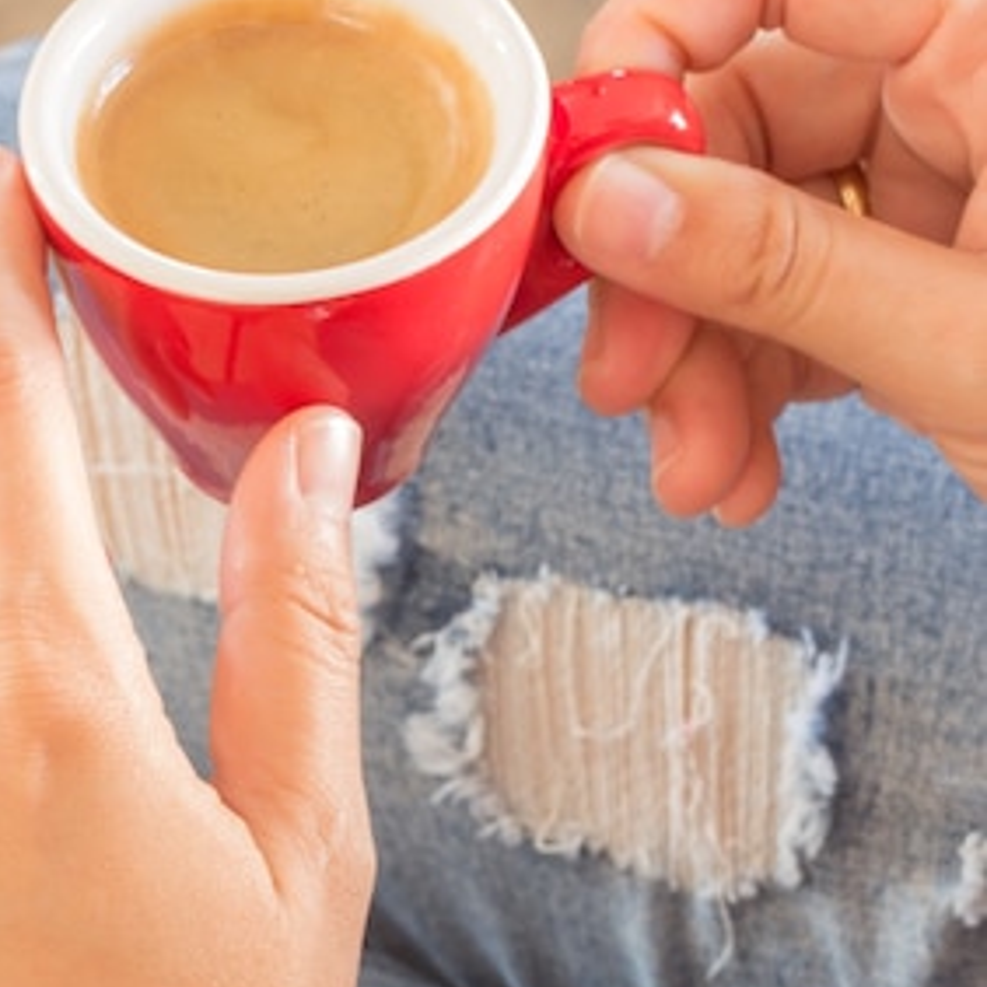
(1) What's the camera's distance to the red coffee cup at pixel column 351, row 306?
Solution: Approximately 403 mm.
